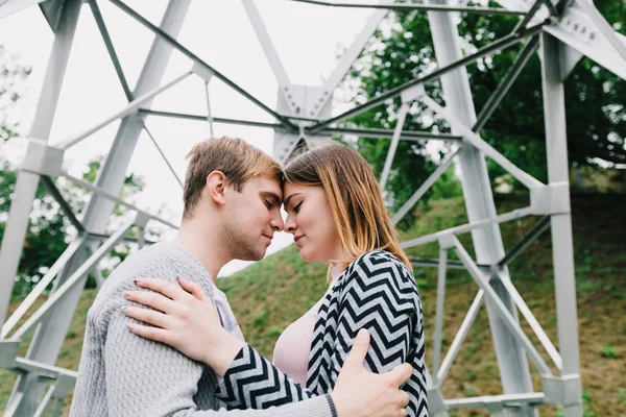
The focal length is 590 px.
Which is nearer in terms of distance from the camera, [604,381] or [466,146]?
[466,146]

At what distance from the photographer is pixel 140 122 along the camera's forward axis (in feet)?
17.7

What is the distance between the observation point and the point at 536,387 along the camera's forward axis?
10.6 meters

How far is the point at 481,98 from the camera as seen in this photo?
14.1m

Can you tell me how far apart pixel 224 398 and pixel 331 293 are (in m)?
0.46

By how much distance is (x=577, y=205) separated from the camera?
15.5m

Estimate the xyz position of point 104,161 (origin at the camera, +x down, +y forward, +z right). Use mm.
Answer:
(-418, 5230, -1833)

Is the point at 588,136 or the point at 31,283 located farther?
the point at 31,283

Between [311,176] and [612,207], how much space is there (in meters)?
15.3

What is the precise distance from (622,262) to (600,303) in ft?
5.20

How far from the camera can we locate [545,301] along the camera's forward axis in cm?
1263

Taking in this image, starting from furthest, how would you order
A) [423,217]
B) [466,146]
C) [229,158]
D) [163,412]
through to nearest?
[423,217] → [466,146] → [229,158] → [163,412]

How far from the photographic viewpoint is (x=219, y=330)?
145 centimetres

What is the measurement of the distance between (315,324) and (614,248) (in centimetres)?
1376

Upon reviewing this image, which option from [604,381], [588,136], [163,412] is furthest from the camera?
[588,136]

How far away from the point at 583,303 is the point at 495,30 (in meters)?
6.68

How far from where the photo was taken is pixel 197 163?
6.33ft

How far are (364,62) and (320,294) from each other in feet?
19.6

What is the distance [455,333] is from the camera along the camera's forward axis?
12.3m

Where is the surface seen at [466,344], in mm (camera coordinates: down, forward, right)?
(2769, 12078, 3129)

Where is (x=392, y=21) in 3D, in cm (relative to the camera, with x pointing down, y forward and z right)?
(-491, 1556, 209)

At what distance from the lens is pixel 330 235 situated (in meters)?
2.02
